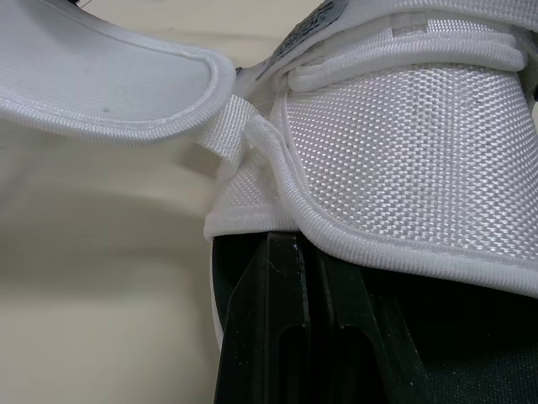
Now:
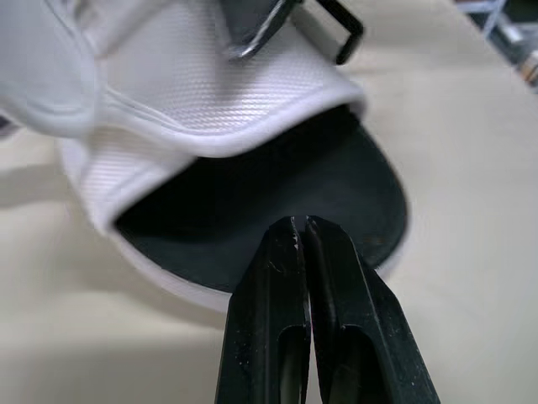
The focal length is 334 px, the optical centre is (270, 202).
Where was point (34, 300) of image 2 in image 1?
[167, 178]
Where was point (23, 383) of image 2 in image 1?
[154, 224]
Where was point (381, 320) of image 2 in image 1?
on the gripper
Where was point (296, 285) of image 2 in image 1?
on the gripper
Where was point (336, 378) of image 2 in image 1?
on the gripper
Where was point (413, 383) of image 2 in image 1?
on the gripper
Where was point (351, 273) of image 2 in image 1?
on the gripper
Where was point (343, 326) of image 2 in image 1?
on the gripper
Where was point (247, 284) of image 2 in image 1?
on the gripper
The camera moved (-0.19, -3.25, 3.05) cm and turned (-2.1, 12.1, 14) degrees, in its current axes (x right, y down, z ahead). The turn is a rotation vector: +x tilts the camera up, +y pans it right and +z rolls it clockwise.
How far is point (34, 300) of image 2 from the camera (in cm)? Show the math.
Match in image 1: (167, 178)
Lens distortion: small
Without the rotation = (167, 178) rotated by (2.1, -12.1, -14) degrees = (79, 200)
Parallax in y = 200 − 300 = -100 px
Pixels from centre = 200 − 202 = -2 px
Depth = (focal length × move down − pixels from centre × move ahead) / parallax = (334 × (-3.25) − (-2) × 3.05) / (-100) = (-1085.5 − (-6.1)) / (-100) = -1079.4 / (-100) = 10.8 cm
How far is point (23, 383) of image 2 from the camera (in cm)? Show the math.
Match in image 1: (154, 224)
Lens distortion: small
Without the rotation = (154, 224) rotated by (2.1, -12.1, -14) degrees = (77, 253)
Parallax in y = 253 − 383 = -130 px
Pixels from centre = 253 − 202 = 51 px
Depth = (focal length × move down − pixels from centre × move ahead) / parallax = (334 × (-3.25) − 51 × 3.05) / (-130) = (-1085.5 − 155.55) / (-130) = -1241.05 / (-130) = 9.5 cm
